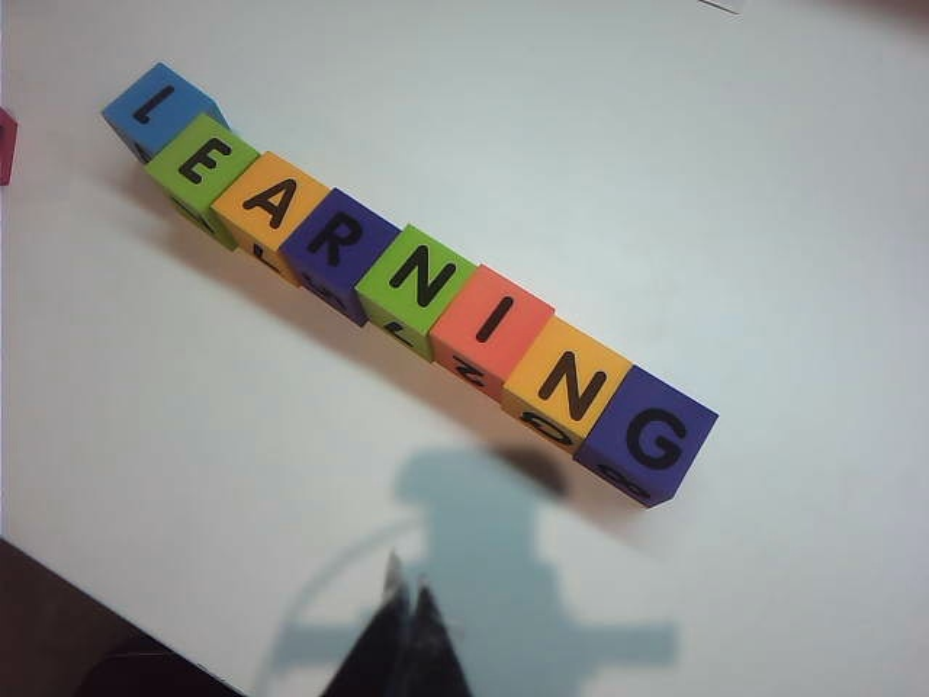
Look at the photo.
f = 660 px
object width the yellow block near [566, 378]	2 in.
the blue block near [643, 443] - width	2 in.
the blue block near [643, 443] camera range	13 in.
